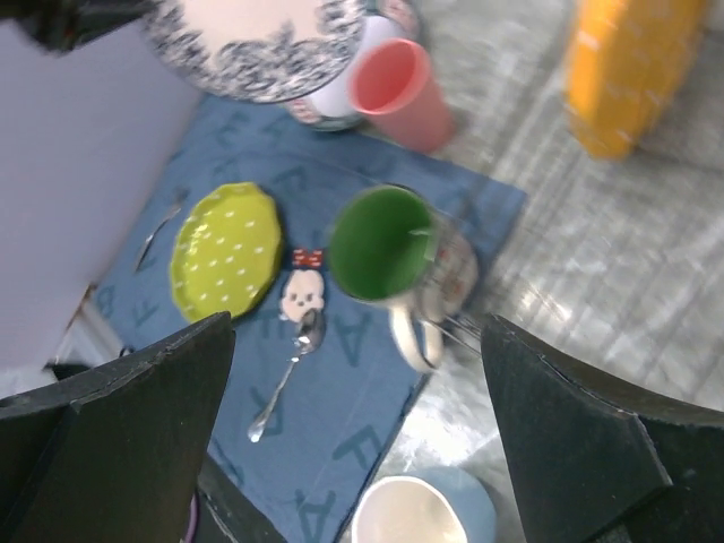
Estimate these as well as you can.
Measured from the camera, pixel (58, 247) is 27.3in away.
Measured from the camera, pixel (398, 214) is 16.0in away.
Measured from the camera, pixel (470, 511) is 11.8in away.
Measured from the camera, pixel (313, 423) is 18.6in away.
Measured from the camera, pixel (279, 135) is 24.1in away.
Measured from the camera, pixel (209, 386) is 5.1in away.
